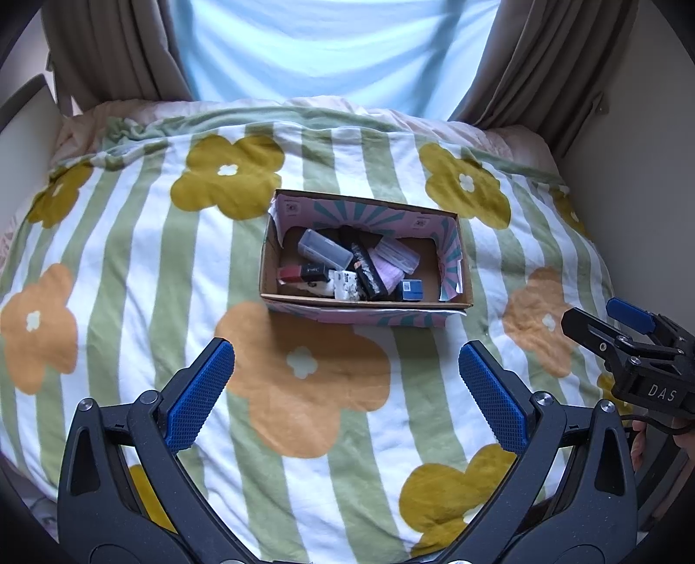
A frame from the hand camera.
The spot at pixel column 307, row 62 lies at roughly 70.4 cm from the camera.
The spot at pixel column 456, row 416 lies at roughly 38.7 cm from the camera.
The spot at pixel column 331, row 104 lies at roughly 70.4 cm from the camera.
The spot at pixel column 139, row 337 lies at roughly 36.3 cm from the camera.
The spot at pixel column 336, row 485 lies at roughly 31.5 cm from the camera.
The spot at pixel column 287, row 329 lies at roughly 43.4 cm from the camera.
